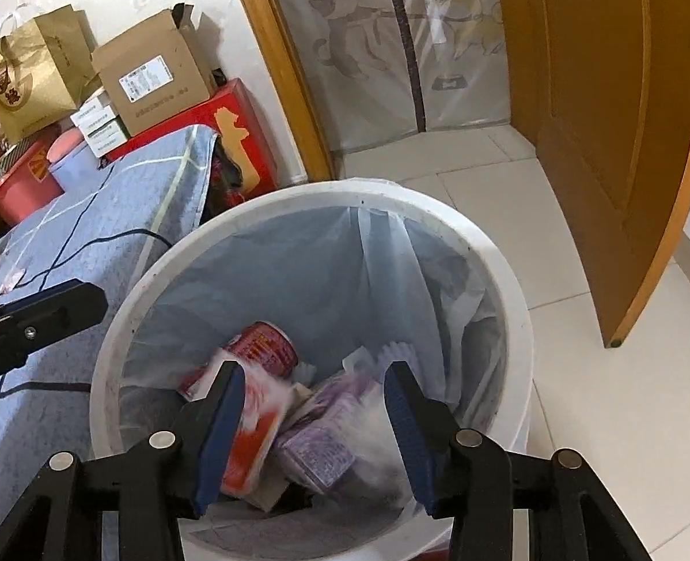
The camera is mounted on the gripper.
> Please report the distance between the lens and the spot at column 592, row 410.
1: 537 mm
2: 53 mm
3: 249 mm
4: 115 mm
1: 537 mm
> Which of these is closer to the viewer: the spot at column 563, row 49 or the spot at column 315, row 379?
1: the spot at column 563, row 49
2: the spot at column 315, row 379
2: the spot at column 315, row 379
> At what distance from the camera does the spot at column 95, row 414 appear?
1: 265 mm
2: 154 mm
2: 154 mm
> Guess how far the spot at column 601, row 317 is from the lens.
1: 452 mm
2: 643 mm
2: 643 mm
